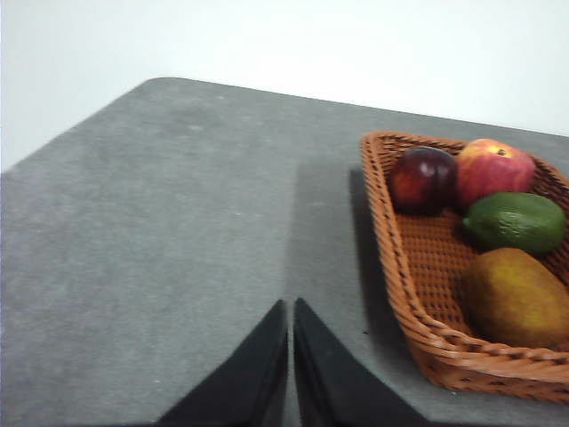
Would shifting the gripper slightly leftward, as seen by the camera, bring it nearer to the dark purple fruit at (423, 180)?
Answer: No
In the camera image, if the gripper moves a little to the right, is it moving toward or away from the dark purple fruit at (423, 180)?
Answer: Toward
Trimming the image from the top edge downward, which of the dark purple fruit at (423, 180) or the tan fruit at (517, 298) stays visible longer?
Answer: The tan fruit
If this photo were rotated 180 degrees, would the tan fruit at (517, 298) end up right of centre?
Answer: No
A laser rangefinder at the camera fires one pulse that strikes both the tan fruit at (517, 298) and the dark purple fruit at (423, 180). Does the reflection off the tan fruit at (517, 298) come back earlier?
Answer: Yes
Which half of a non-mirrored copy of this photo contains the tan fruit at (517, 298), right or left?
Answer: Right
